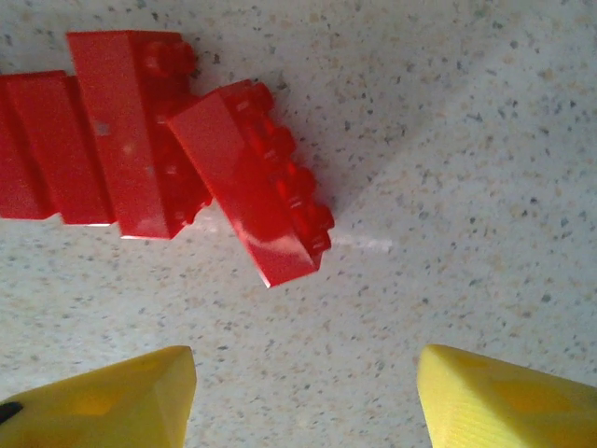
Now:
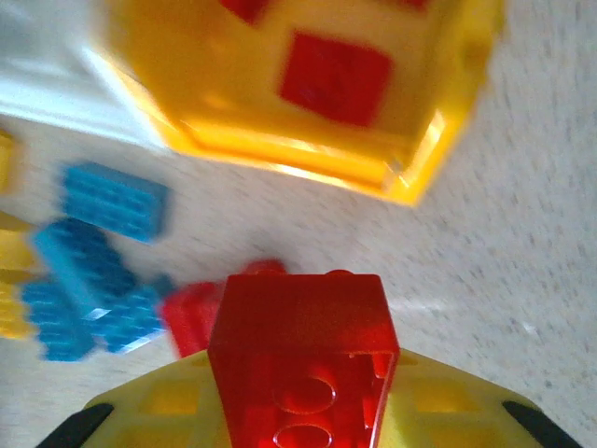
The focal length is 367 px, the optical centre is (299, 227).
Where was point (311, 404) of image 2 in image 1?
moved
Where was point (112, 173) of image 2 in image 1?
out of view
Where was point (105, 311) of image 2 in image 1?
out of view
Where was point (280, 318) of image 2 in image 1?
moved
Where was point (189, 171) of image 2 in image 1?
out of view
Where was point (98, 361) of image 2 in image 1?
out of view
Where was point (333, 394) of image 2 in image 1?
moved
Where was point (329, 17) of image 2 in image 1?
out of view
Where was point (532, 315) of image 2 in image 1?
[565, 193]
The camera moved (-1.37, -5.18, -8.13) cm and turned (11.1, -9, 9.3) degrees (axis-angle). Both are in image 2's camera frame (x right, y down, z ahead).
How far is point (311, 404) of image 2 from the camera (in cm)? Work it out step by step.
Match in image 1: it moved, so can't triangulate
Estimated depth ≈ 7.4 cm
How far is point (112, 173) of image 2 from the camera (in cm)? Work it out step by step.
Match in image 1: out of view, so can't triangulate
Estimated depth ≈ 22.1 cm
